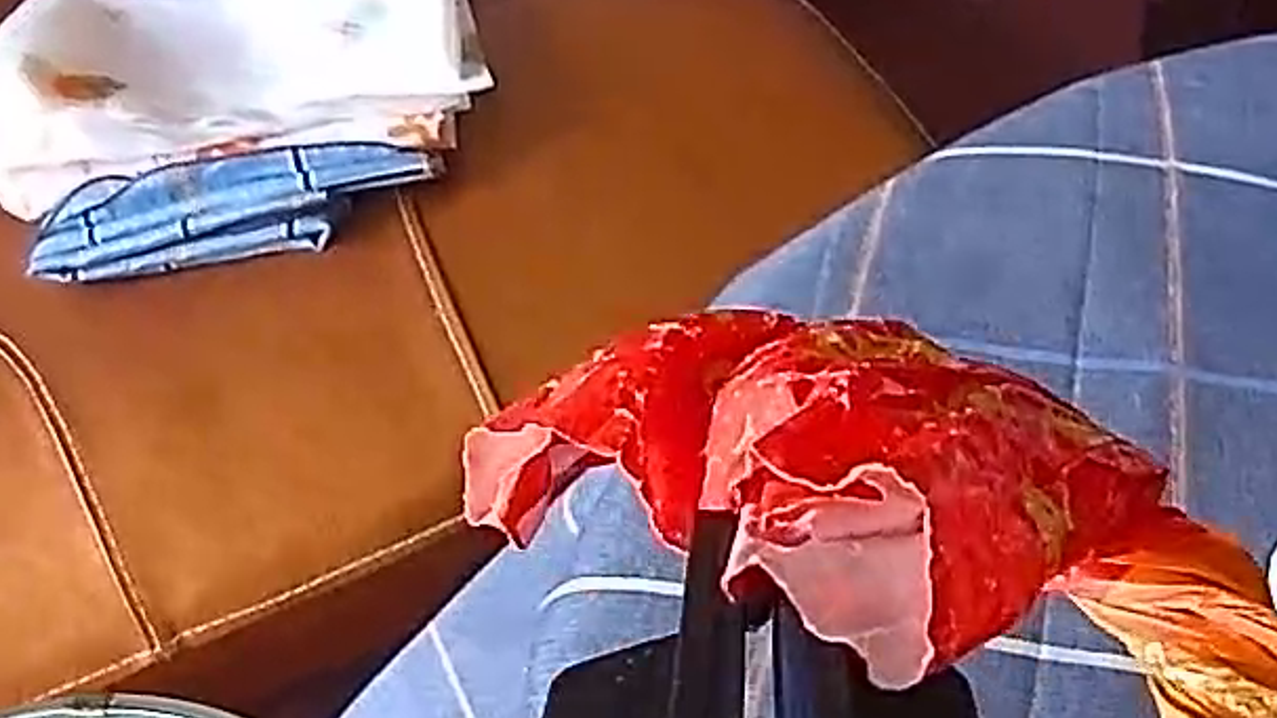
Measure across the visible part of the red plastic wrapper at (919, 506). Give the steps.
Real size ≈ 3.6 cm
Edge pixels: (729, 379), (1042, 588)
Size in the image = √((1042 − 729)² + (588 − 379)²) = 376 px
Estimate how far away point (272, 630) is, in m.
0.70
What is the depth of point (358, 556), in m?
0.72
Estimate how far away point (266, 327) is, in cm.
77.3
